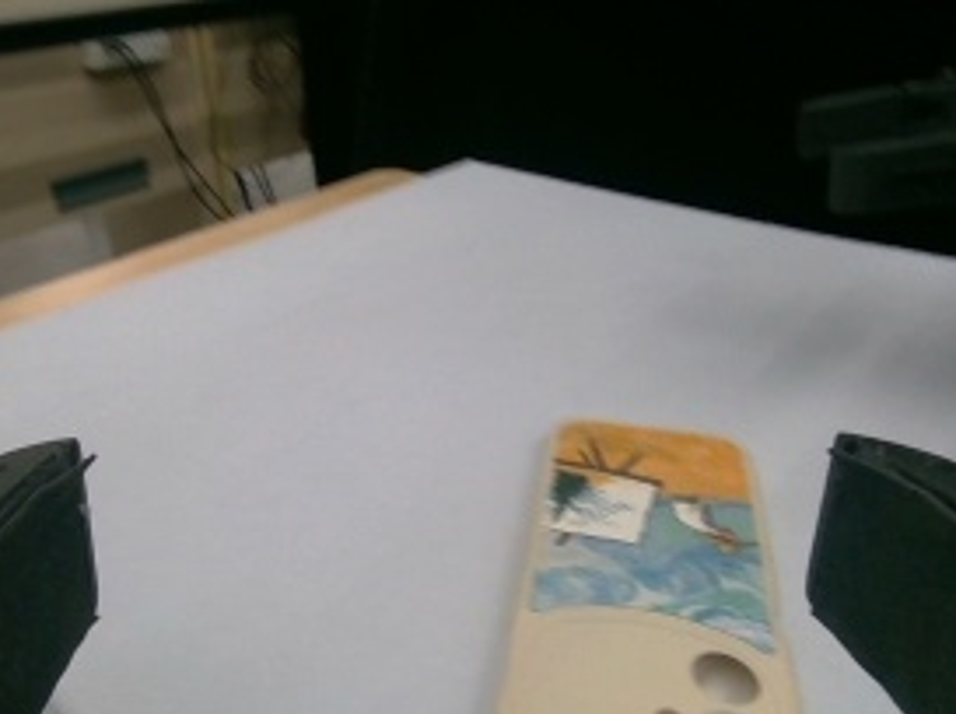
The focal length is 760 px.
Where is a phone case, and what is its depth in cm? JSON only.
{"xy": [649, 614], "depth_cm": 23.8}
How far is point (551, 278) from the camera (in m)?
0.482
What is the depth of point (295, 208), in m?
0.672
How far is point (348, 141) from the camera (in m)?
1.589
